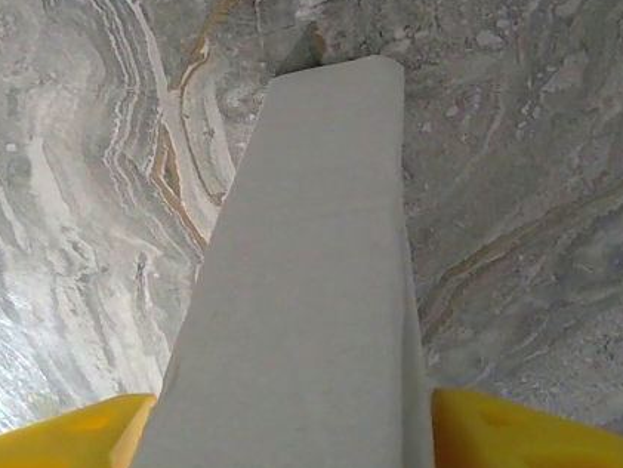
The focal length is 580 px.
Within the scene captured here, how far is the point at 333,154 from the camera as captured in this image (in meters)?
0.10

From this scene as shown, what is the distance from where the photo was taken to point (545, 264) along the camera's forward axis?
0.17 m

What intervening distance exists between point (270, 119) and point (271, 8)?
2.5cm

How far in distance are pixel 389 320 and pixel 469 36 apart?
7.6 cm

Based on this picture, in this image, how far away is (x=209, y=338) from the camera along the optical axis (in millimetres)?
78

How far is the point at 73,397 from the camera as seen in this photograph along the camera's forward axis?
0.21 meters

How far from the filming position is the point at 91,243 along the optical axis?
6.31 inches

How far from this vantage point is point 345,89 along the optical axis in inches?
4.66

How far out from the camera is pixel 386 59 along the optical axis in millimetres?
126

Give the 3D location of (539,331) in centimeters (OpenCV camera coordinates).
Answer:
(7.2, 3.1, 18.9)

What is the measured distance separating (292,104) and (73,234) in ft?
0.26

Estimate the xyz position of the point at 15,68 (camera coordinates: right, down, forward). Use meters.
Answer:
(-0.067, -0.037, 0.126)

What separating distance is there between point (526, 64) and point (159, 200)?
95 mm

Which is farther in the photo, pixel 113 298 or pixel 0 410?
pixel 0 410

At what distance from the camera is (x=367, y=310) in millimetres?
78

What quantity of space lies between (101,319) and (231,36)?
0.338 ft

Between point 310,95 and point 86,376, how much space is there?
13.8cm

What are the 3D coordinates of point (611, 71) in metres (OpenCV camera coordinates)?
(0.067, -0.036, 0.131)

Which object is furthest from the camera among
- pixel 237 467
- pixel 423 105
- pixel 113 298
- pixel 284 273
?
pixel 113 298

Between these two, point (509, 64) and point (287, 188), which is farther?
point (509, 64)

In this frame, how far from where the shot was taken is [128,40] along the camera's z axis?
12.2 centimetres

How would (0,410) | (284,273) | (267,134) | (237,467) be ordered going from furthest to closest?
1. (0,410)
2. (267,134)
3. (284,273)
4. (237,467)

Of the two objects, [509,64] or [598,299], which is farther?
[598,299]
